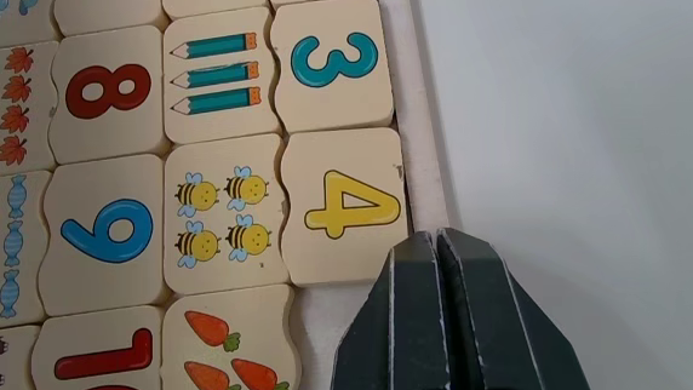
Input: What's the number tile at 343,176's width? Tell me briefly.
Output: Maybe 26 millimeters.
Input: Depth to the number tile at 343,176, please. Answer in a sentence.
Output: The number tile at 343,176 sits about 111 millimeters away.
